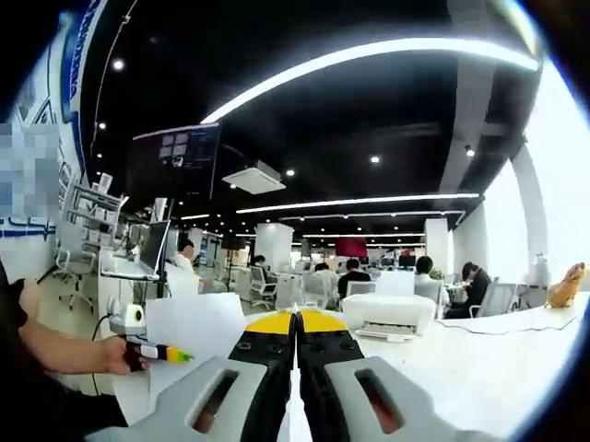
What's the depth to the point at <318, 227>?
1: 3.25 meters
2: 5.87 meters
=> 2
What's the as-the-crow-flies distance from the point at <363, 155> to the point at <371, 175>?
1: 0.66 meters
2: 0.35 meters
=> 1
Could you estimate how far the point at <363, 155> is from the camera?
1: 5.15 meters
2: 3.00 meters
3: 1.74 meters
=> 2
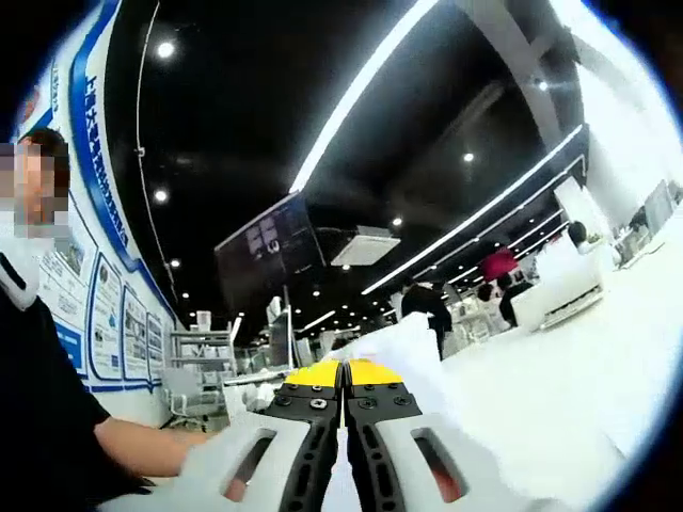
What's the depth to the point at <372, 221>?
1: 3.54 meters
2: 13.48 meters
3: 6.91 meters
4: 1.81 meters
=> 1
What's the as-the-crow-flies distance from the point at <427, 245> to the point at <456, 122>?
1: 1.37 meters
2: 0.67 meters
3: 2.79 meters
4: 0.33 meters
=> 3
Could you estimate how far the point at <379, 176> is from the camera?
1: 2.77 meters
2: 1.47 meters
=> 1
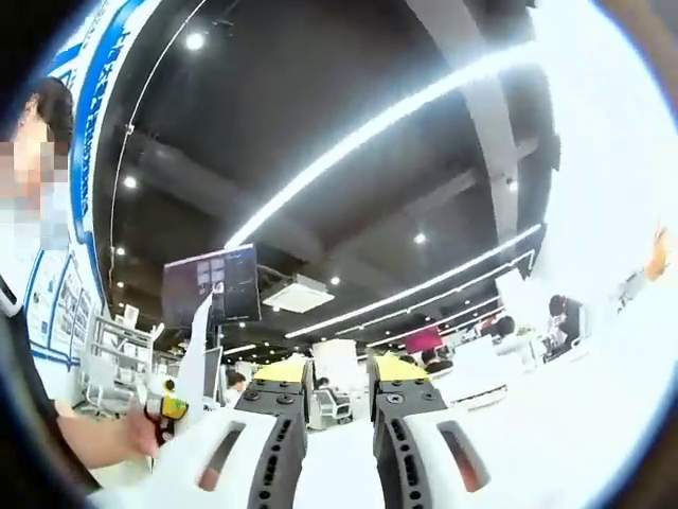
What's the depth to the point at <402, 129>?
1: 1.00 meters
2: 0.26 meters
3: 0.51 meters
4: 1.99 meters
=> 4
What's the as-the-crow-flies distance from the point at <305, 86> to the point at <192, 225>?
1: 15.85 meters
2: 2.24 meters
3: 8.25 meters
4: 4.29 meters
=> 2
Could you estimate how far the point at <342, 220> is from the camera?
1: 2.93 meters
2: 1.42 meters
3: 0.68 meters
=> 1
